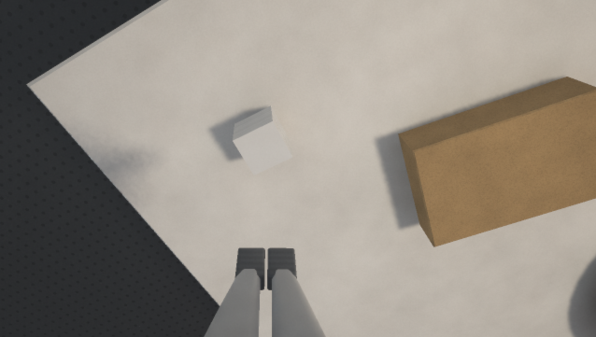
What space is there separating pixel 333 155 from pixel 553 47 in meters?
0.144

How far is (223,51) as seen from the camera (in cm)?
21.6

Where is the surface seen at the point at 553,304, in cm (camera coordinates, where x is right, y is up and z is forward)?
(21.4, -11.5, 34.5)

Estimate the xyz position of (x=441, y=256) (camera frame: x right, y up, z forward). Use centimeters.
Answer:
(10.9, -6.7, 30.6)

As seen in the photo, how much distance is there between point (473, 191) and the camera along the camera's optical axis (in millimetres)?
247

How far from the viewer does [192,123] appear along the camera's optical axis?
0.234 meters

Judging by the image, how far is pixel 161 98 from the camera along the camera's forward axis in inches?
8.84

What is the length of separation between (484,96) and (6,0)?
896 millimetres

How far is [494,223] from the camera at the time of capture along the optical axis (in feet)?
0.855

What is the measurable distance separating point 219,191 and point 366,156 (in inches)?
3.99

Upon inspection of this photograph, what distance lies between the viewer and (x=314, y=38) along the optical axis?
0.714ft

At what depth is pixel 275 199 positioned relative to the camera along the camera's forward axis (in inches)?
10.50

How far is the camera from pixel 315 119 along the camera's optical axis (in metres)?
0.241
